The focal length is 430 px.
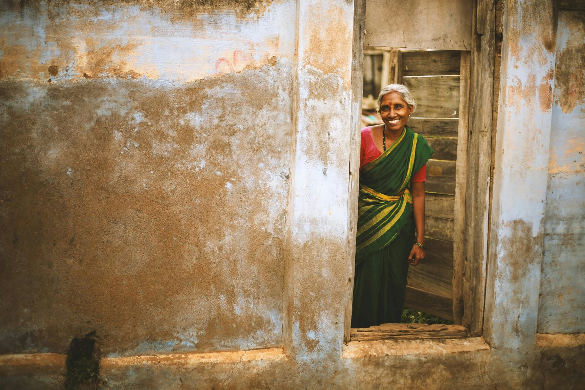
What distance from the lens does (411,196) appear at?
3604 millimetres

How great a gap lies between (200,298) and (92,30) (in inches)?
67.5

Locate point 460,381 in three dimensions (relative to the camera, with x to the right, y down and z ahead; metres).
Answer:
(1.12, 1.24, 2.88)

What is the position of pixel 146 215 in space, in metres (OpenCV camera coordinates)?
(-0.88, 0.12, 2.62)

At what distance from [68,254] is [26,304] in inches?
15.4

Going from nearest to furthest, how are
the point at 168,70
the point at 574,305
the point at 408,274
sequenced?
the point at 168,70 < the point at 574,305 < the point at 408,274

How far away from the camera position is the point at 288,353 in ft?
8.93

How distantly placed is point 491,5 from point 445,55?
1.11m

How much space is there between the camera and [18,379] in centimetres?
255

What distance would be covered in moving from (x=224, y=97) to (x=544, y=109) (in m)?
2.09

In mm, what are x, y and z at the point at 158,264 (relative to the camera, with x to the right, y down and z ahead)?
(-823, 427, 2652)

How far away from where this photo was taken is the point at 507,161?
283 centimetres

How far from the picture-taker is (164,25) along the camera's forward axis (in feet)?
8.32

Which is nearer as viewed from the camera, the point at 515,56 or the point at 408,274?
the point at 515,56

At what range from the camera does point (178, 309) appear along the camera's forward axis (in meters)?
2.69

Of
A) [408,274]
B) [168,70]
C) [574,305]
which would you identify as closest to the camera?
[168,70]

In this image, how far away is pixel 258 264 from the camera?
107 inches

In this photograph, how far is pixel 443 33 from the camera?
2.99 metres

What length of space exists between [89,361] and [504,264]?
2.72 metres

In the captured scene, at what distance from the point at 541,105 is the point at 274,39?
1.80 metres

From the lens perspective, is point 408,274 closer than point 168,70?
No

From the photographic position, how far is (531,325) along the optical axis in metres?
2.94
